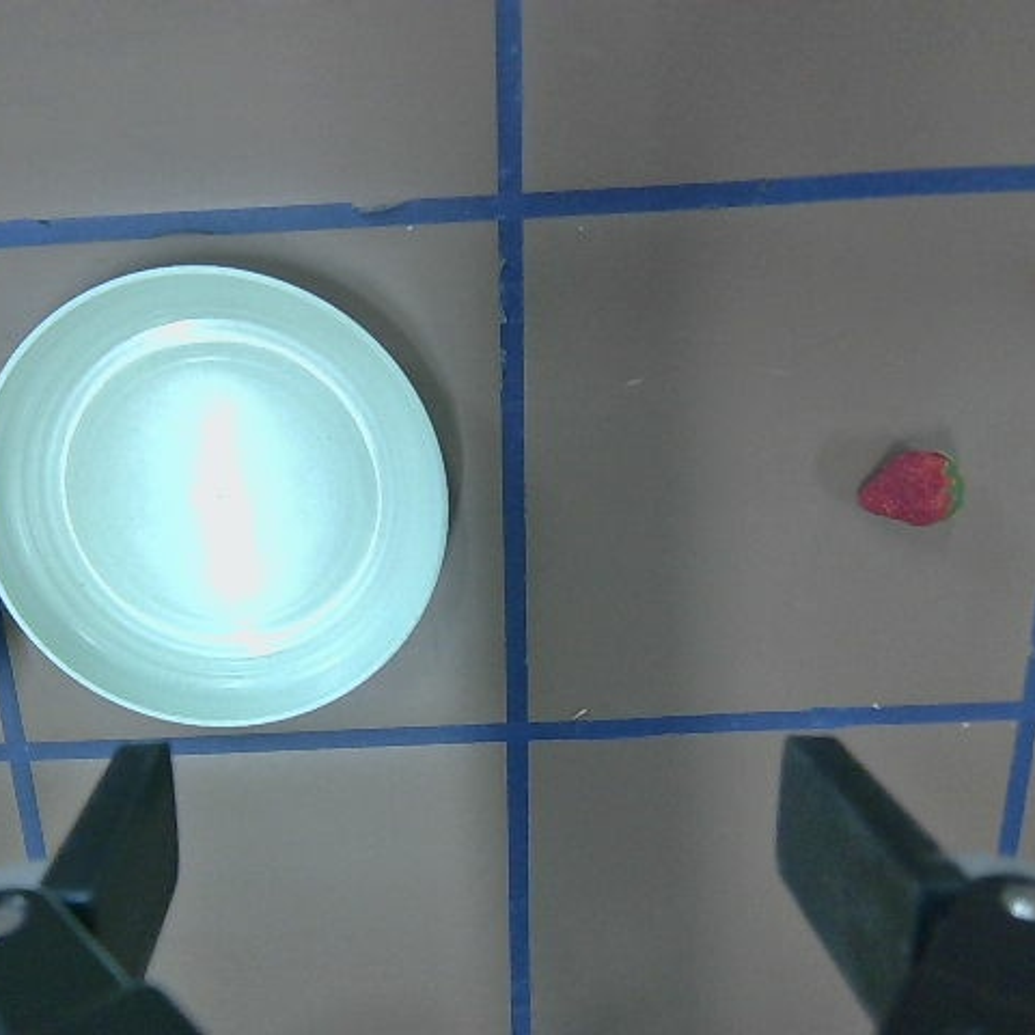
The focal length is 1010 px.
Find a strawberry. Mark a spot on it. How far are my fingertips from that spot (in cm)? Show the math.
Where the fingertips would meet: pixel (475, 759), depth ≈ 15.9 cm
Strawberry: pixel (915, 486), depth ≈ 41.0 cm
Forward = object depth − fingertip depth = 41.0 − 15.9 = 25.1 cm
Right of the fingertips ≈ 19.7 cm
Down from the fingertips ≈ -5.0 cm
Total distance = √(forward² + right² + down²) = √(25.1² + 19.7² + (-5.0)²) = 32.3 cm
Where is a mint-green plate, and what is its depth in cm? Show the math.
Location: (210, 486)
Edge pixels: (210, 268), (210, 725)
Apparent size = 725 − 268 = 457 px
Physical size ≈ 19.5 cm
Distance from the camera = focal length × physical size / apparent size = 1010 × 19.5 / 457 = 43.1 cm
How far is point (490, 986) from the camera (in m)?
0.518
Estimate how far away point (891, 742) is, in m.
0.473
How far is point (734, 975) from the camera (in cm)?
51.5
